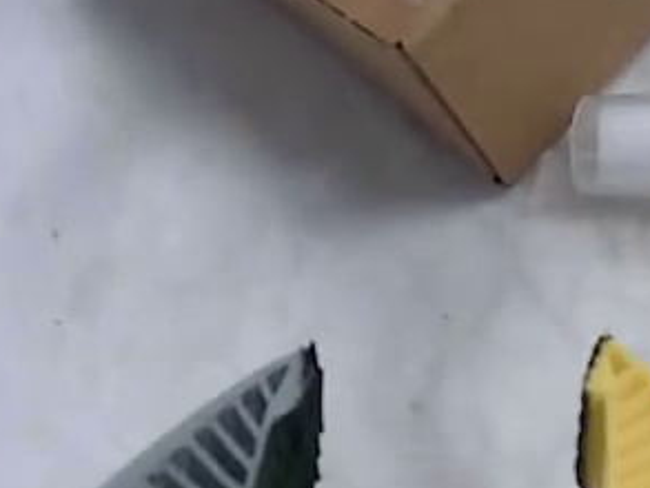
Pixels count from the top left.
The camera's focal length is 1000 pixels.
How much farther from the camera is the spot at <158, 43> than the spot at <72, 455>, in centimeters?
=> Roughly 4.0 cm.
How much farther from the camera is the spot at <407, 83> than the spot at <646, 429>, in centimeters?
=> Roughly 5.6 cm.
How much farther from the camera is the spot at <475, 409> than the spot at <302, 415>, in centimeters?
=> Roughly 5.7 cm.
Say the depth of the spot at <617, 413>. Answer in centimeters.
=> Roughly 11.7 cm.
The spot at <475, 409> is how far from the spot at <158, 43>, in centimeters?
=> Roughly 13.2 cm.
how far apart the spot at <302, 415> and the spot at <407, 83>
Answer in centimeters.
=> Roughly 7.0 cm.
